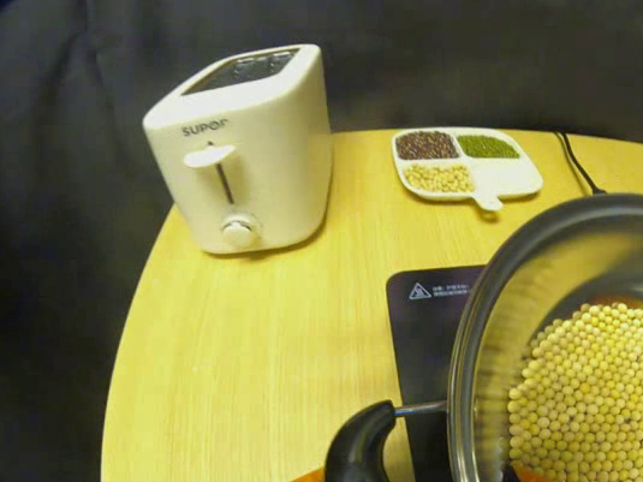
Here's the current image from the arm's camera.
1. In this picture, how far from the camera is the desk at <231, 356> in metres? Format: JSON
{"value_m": 0.269}
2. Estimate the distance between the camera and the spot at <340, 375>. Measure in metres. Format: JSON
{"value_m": 0.242}
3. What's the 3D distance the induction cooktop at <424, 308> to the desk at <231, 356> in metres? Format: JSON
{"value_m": 0.148}
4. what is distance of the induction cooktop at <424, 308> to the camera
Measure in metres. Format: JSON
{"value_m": 0.221}
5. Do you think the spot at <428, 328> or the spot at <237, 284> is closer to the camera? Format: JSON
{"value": "spot at <428, 328>"}
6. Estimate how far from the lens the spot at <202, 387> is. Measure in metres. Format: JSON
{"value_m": 0.252}
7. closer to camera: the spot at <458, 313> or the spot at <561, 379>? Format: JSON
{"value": "spot at <561, 379>"}
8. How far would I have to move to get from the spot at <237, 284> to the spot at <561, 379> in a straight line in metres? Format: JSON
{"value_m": 0.260}
